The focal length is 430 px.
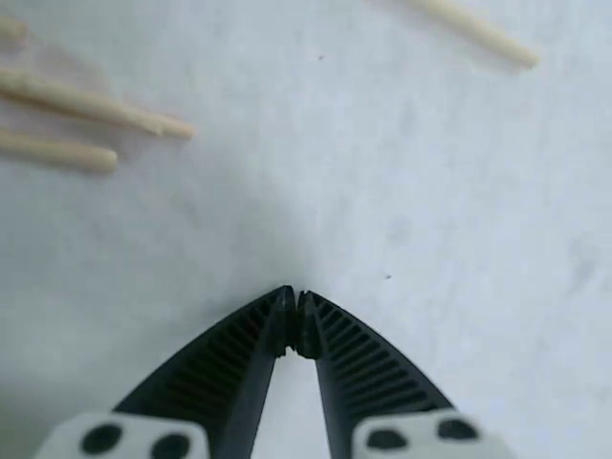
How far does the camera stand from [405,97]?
142 mm

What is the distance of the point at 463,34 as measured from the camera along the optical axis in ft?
0.463

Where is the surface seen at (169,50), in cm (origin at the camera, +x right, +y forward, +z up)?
(-4.3, 12.6, 5.2)

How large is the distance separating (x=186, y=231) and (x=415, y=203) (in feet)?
0.255

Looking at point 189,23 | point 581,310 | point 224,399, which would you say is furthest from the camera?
point 581,310

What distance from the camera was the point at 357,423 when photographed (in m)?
0.081

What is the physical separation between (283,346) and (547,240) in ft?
0.362

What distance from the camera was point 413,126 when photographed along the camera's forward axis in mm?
145

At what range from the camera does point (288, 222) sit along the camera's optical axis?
0.468 ft

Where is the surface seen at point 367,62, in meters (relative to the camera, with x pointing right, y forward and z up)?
(0.016, 0.137, 0.053)

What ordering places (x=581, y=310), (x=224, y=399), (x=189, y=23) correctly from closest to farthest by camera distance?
(x=224, y=399), (x=189, y=23), (x=581, y=310)

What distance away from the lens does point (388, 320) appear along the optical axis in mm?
159

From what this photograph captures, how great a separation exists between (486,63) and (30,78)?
14.0 cm

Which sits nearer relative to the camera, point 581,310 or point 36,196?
point 36,196

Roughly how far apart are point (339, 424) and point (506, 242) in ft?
0.355

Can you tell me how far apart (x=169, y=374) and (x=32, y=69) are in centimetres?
9.4

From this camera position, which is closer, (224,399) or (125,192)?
(224,399)

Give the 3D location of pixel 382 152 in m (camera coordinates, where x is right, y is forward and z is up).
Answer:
(0.022, 0.144, 0.026)

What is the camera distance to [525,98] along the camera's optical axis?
0.494 feet

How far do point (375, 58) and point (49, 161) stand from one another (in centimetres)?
10.3

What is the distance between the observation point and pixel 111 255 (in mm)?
135

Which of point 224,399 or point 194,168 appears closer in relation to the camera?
point 224,399

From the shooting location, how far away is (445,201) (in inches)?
6.03
